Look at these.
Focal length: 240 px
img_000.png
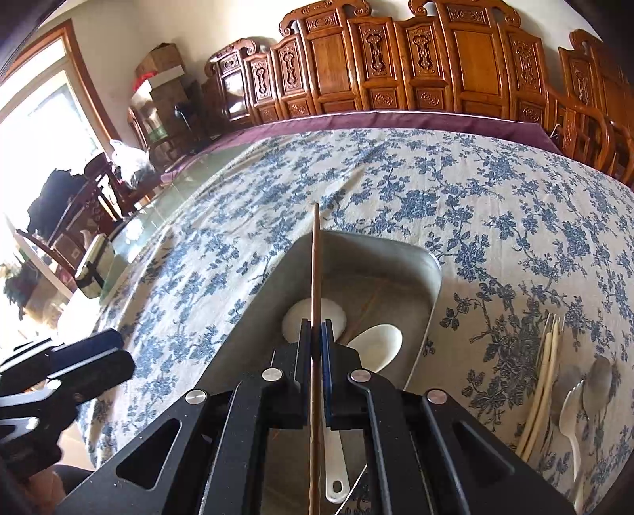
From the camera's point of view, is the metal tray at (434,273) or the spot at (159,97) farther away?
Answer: the spot at (159,97)
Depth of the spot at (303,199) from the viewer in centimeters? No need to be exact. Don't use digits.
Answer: thirty-five centimetres
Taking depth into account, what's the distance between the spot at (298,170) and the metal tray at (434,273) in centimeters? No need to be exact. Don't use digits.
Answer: thirty-four centimetres
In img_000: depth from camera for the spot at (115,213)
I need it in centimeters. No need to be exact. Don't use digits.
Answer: one hundred ten centimetres
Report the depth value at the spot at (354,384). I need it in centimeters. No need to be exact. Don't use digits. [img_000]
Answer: seven centimetres
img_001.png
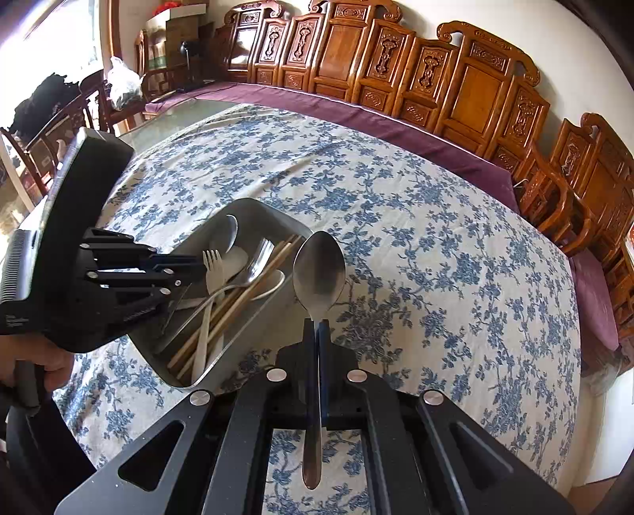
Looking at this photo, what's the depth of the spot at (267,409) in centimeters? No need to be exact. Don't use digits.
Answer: six centimetres
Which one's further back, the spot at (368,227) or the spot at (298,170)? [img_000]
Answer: the spot at (298,170)
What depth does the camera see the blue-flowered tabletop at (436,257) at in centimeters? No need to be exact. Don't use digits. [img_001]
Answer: thirty-three centimetres
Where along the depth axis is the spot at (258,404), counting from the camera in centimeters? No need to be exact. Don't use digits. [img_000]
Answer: six centimetres
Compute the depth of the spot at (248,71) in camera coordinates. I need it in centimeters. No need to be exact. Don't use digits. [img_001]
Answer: one hundred fifteen centimetres
